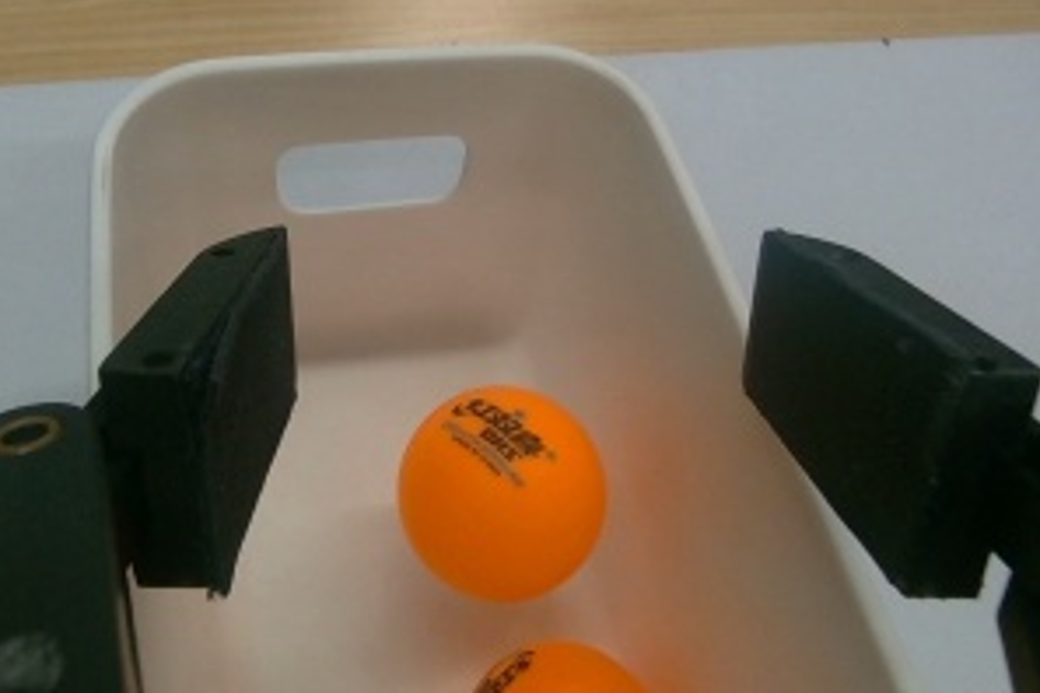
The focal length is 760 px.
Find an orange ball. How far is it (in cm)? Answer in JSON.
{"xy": [498, 474], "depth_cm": 14.1}
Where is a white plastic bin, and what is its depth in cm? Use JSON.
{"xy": [530, 274], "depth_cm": 19.5}
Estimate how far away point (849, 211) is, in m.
0.268
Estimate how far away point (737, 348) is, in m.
0.105
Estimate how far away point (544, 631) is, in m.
0.179
